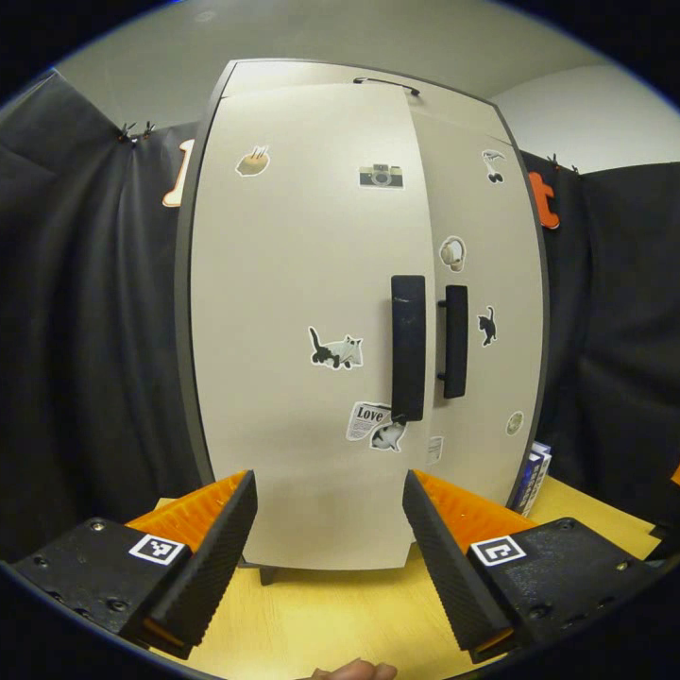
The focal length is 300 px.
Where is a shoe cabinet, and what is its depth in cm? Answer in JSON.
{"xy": [362, 312], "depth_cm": 24.9}
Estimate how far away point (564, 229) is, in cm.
76.2
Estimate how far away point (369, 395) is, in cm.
25.7
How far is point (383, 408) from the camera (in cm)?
25.9
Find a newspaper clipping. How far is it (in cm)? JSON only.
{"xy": [371, 423], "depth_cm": 26.0}
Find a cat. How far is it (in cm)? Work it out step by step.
Position in the image: (335, 348)
Edge pixels: (311, 345), (363, 358)
Size in pixels = √((363 - 311)² + (358 - 345)²) = 54 px
Actual size ≈ 4.5 cm
Depth = focal length × actual size / size in pixels = 300 × 4.5 / 54 = 25.0 cm
